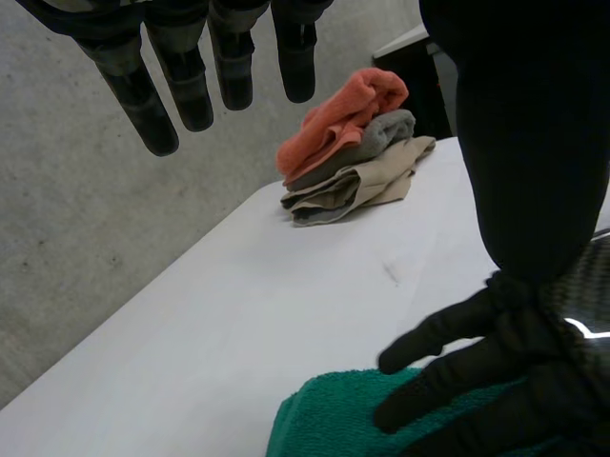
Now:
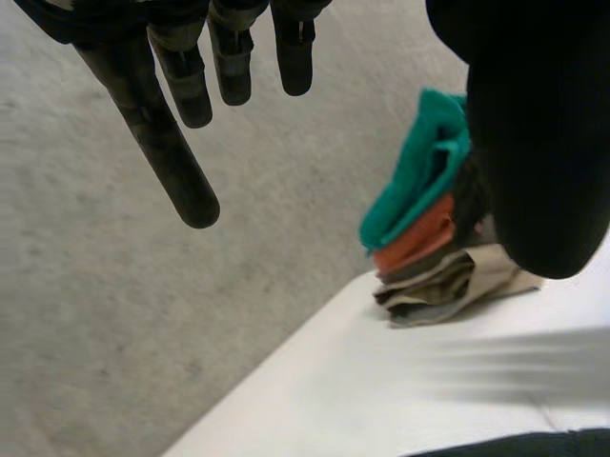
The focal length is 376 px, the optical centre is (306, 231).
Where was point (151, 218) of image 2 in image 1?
[60, 115]
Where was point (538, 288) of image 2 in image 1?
[402, 198]
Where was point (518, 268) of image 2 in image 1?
[391, 182]
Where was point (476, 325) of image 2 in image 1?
[357, 223]
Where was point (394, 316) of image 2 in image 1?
[297, 218]
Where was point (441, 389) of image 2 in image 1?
[329, 266]
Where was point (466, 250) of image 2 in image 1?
[354, 167]
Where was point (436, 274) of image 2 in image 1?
[330, 183]
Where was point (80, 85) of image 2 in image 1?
out of view
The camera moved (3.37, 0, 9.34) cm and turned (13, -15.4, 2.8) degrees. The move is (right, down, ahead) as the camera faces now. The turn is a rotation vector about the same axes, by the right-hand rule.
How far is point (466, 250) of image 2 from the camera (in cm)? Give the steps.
Match in image 1: (354, 167)
Lens distortion: small
Corrected for the turn = (354, 167) rotated by (-13, 15.4, -2.8) degrees = (461, 247)
Disparity in x = 461 − 466 = -5 px, too small to triangulate
Depth ≈ 40.6 cm
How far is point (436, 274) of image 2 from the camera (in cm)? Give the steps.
Match in image 1: (330, 183)
Lens distortion: small
Corrected for the turn = (330, 183) rotated by (-13, 15.4, -2.8) degrees = (436, 265)
Disparity in y = 265 − 274 = -9 px, too small to triangulate
Depth ≈ 45.7 cm
